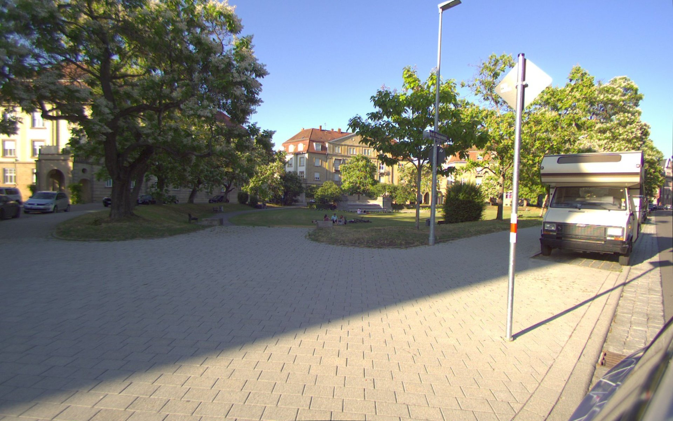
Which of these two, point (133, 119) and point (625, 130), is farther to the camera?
point (625, 130)

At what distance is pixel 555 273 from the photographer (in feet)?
23.5

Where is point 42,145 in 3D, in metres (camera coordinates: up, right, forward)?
(8.03, -39.44, 47.39)

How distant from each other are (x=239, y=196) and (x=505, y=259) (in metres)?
53.5

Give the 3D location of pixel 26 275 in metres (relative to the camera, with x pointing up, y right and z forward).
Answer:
(-1.12, -5.11, 5.81)

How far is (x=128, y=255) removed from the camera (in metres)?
7.51

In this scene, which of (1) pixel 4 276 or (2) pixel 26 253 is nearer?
(1) pixel 4 276

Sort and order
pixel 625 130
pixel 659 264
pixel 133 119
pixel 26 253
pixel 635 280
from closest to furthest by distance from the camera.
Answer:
pixel 635 280 < pixel 26 253 < pixel 659 264 < pixel 133 119 < pixel 625 130

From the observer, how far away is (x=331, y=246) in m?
9.44

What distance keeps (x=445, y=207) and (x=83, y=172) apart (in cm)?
5115

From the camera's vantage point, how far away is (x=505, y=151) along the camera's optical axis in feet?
67.0

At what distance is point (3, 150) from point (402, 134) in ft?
209

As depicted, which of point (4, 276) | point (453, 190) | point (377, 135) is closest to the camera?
point (4, 276)

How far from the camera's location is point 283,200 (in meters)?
67.1

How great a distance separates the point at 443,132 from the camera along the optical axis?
37.5 ft

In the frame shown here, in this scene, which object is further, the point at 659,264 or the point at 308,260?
the point at 659,264

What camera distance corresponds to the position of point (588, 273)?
7.35 metres

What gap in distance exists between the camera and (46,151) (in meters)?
47.3

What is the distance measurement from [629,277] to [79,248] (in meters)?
12.2

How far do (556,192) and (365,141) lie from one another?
6386 mm

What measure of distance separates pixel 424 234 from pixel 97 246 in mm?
9492

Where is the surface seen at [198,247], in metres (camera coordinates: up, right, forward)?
(-0.99, -3.34, 8.69)

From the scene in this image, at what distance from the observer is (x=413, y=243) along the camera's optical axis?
33.2 ft
